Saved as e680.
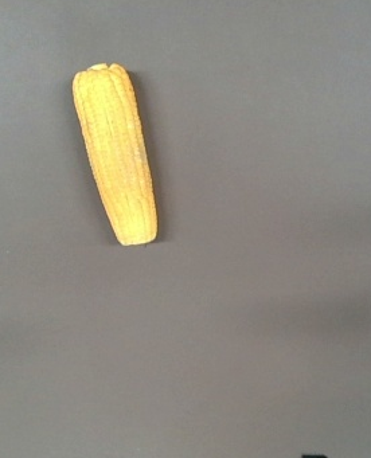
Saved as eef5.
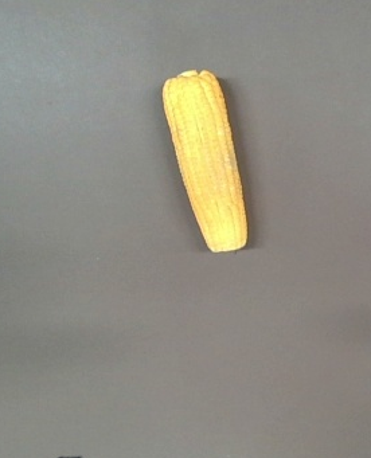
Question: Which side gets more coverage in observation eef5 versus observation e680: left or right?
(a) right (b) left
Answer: b

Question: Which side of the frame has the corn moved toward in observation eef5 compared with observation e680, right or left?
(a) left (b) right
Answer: b

